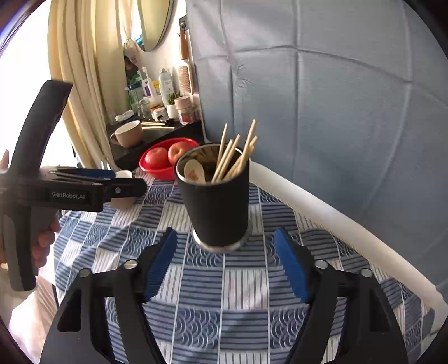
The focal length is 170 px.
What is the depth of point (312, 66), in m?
0.214
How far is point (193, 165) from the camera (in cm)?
27.5
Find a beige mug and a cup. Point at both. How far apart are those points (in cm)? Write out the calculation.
Beige mug: pixel (128, 135), depth ≈ 49.6 cm
Cup: pixel (217, 207), depth ≈ 22.8 cm
Gap across the image ≈ 36.4 cm
Depth gap = 49.6 - 22.8 = 26.8 cm
Total distance = sqrt(gap across the image^2 + depth gap^2) = sqrt(36.4^2 + 26.8^2) = 45.2 cm
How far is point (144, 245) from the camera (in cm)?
31.9
